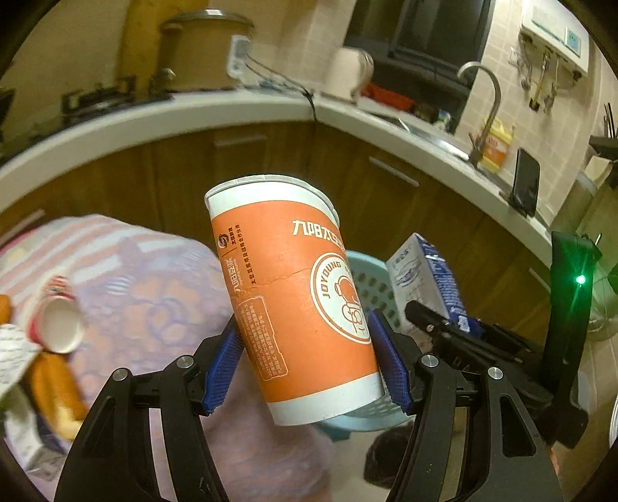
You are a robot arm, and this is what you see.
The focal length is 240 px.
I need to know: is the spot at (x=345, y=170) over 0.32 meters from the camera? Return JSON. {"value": true}
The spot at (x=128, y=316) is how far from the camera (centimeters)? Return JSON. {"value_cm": 16.4}
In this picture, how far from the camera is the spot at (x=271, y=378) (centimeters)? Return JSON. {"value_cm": 8.6}
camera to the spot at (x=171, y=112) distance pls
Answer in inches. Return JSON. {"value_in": 11.6}
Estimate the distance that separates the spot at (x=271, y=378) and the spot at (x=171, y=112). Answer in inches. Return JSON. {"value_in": 16.5}
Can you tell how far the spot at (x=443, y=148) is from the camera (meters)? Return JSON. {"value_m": 0.736}
